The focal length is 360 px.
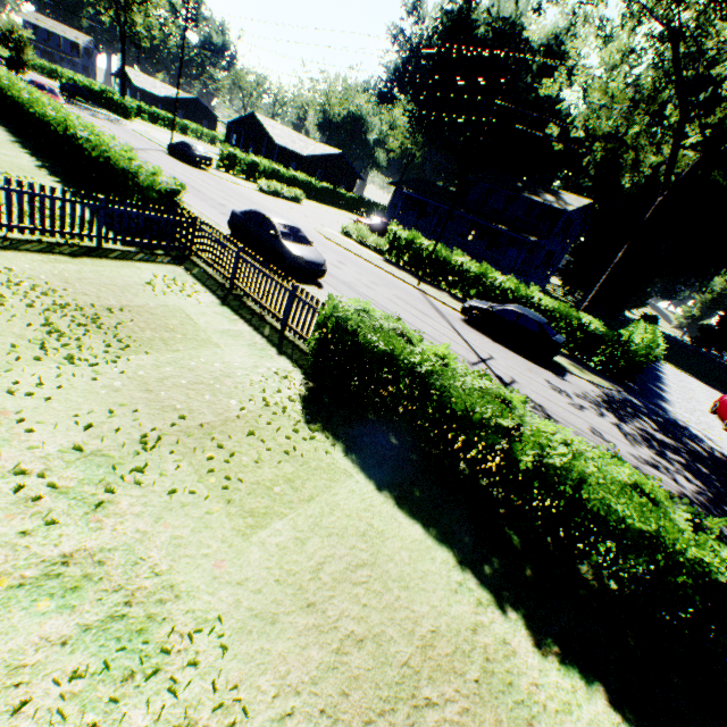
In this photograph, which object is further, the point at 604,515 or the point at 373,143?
the point at 373,143

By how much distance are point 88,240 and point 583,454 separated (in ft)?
41.3

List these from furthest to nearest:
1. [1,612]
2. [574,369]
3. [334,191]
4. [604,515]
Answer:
[334,191] → [574,369] → [604,515] → [1,612]

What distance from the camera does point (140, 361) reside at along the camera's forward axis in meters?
6.25

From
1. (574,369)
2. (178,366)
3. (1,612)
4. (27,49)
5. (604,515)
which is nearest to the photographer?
(1,612)

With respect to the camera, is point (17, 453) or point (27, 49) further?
point (27, 49)

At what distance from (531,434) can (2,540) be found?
6060 millimetres

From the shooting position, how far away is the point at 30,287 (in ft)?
22.8

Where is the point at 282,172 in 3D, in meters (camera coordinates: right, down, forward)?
(-9.36, -22.05, 41.88)

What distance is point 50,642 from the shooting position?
2.87 metres

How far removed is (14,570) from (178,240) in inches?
402

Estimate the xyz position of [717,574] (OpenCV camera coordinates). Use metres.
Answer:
(4.16, 2.48, 4.28)

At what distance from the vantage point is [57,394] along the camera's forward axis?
4.99 metres

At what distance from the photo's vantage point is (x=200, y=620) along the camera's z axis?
3.35 metres

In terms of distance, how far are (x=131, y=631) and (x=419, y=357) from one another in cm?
526

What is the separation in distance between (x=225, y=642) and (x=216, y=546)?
95 cm

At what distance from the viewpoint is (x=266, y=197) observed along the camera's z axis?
3183 centimetres

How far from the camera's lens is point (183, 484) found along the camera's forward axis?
450 cm

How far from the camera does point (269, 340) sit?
869 centimetres

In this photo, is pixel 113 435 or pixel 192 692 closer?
pixel 192 692

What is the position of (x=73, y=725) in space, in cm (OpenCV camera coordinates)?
(-204, 254, 255)

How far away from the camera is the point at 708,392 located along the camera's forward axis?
89.0ft

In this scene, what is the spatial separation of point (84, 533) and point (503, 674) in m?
4.62
